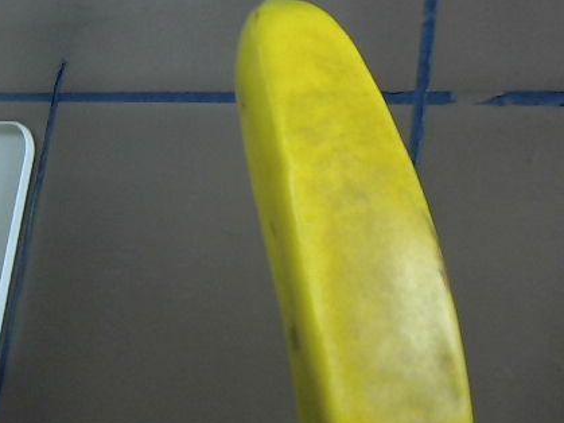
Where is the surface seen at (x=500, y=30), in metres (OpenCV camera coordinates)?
(0.149, -0.124, 0.409)

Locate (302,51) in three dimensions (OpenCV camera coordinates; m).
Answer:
(0.005, -0.041, 0.157)

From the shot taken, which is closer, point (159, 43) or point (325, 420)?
point (325, 420)

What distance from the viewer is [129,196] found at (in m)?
0.580

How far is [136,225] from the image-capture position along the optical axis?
57.0 cm

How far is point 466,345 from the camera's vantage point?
39.8cm

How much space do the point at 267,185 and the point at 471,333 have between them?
291 mm

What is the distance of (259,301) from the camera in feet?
1.601

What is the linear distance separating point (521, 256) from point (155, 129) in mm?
341

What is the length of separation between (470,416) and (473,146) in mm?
302

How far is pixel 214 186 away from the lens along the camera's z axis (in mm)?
527

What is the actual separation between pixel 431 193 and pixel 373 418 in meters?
0.310

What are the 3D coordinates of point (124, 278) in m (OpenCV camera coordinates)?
(-0.139, 0.058, 0.569)

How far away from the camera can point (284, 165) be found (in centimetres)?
14.4

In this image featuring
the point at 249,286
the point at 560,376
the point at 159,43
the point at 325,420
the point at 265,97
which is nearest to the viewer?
the point at 325,420

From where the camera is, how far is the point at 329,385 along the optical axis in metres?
0.131

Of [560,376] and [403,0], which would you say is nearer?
[560,376]

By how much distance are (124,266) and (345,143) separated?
1.495 ft

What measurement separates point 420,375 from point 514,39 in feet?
1.094

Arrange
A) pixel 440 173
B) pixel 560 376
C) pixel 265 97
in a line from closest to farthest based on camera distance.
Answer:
pixel 265 97 → pixel 560 376 → pixel 440 173

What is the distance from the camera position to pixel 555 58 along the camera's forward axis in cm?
38.7

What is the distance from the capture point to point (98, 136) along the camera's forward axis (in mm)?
613
